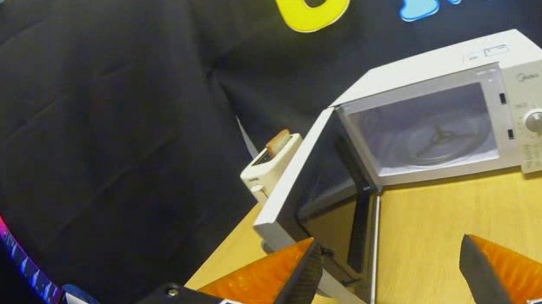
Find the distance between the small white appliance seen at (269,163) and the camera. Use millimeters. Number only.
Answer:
665
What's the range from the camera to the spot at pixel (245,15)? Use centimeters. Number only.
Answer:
94.5
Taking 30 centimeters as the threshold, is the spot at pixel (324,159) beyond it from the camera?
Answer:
Yes.
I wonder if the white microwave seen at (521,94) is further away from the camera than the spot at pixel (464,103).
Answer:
No.
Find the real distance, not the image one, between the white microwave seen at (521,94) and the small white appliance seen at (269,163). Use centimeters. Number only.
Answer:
53.5
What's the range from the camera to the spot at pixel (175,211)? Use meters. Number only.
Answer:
1.014
